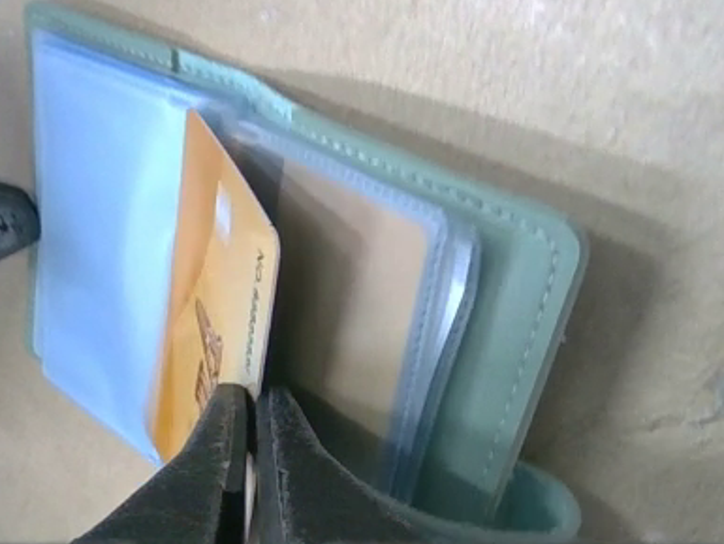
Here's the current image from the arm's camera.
Along the camera's viewing axis, the surface at column 200, row 61 is seventeen centimetres out.
distance from the surface at column 424, row 166 to the surface at column 121, row 305 is roughly nine centimetres
The depth of the surface at column 298, row 381 is sixteen centimetres.
The image puts the surface at column 424, row 166 at a depth of fourteen centimetres.
Of the surface at column 121, row 305 and the surface at column 322, row 247, the camera is farther from the surface at column 121, row 305.
The surface at column 134, row 462 has a depth from the camera of twenty-two centimetres.
The z-distance from the camera to the surface at column 456, row 494 is fourteen centimetres.
